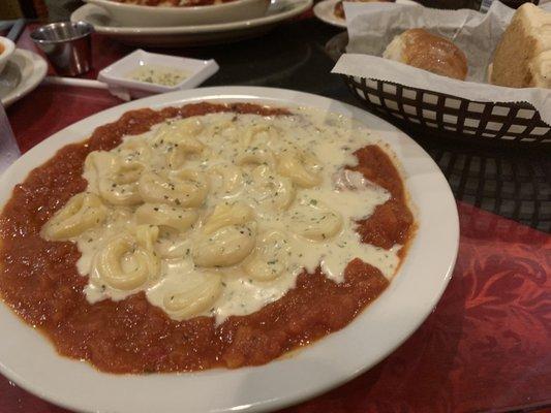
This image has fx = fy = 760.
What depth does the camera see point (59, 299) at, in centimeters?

45.9 cm

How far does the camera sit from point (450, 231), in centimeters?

47.4 cm

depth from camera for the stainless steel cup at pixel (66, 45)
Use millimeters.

737 mm

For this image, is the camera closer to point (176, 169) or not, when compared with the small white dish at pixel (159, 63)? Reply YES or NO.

YES

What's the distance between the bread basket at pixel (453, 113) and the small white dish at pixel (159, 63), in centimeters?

32.3 cm

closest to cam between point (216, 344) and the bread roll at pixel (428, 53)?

point (216, 344)

